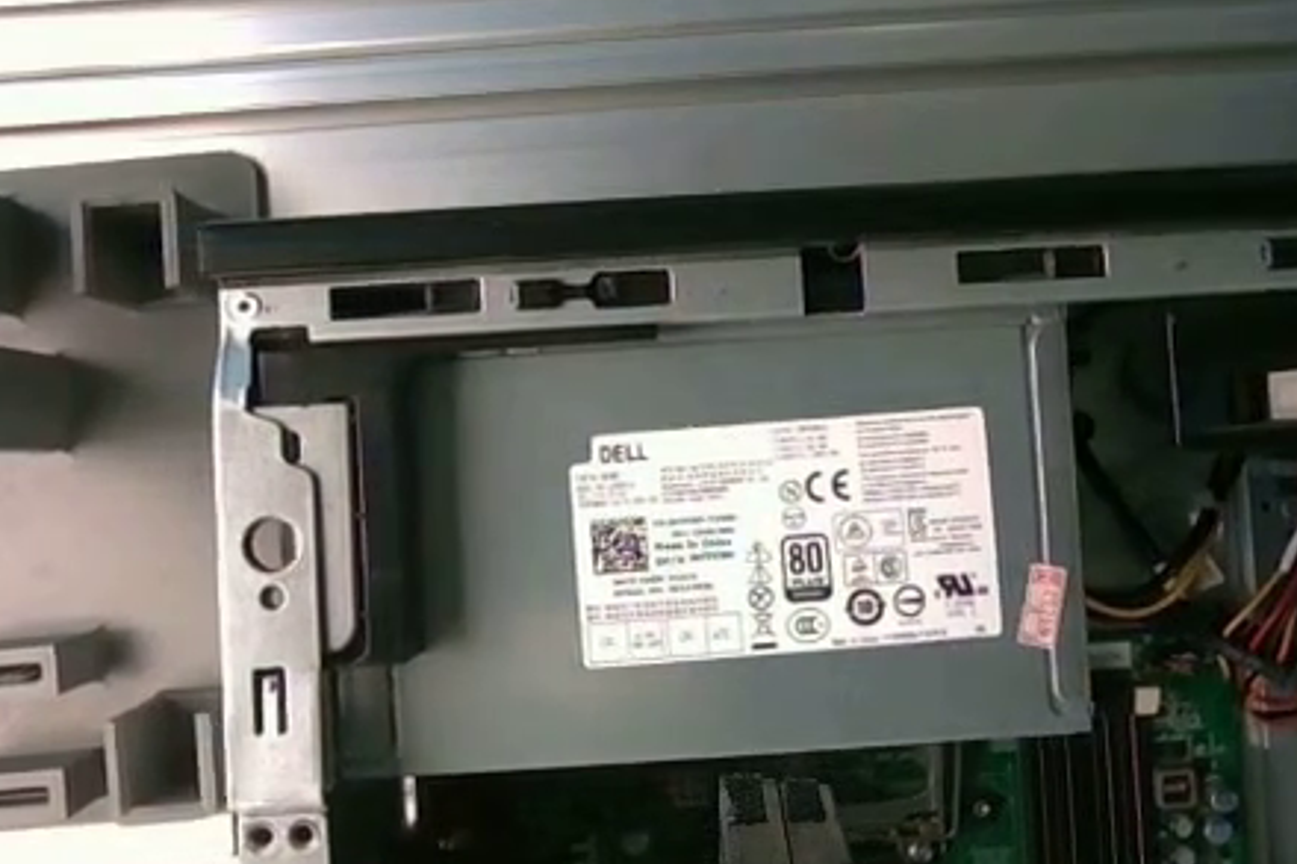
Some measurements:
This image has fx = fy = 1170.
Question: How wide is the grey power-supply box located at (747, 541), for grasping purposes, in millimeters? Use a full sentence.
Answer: The real-world width of the grey power-supply box located at (747, 541) is close to 77 millimeters.

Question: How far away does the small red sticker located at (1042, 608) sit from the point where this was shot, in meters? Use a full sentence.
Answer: Along the camera's viewing axis, the small red sticker located at (1042, 608) is 0.215 meters out.

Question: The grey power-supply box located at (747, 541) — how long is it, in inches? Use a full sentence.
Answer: Lengthwise, the grey power-supply box located at (747, 541) comes in at around 4.7 inches.

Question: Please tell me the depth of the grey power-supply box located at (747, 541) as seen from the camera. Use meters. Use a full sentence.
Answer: The distance from the camera to the grey power-supply box located at (747, 541) is 0.215 meters.

